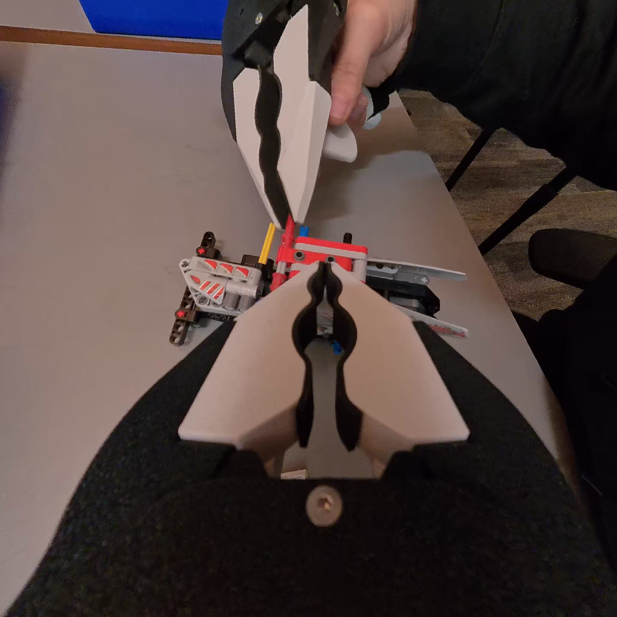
which is nearer, point column 596, row 37 or point column 181, row 416
[A] point column 596, row 37
[B] point column 181, row 416
=> [B] point column 181, row 416
What depth would a depth sensor at the camera report for point column 121, row 41?
[A] 21 cm
[B] 33 cm
=> [B] 33 cm
Which of point column 150, row 297 and point column 258, row 272 is at the front, depth-wise?
[A] point column 150, row 297
[B] point column 258, row 272
=> [B] point column 258, row 272
distance camera the grey table @ column 83, row 170
[A] 15 cm
[B] 81 cm
[C] 46 cm
[D] 26 cm
=> [D] 26 cm
Tell me how far into the scene point column 372, row 469 sits, measured from the camera.
[A] 12 cm
[B] 20 cm
=> [B] 20 cm
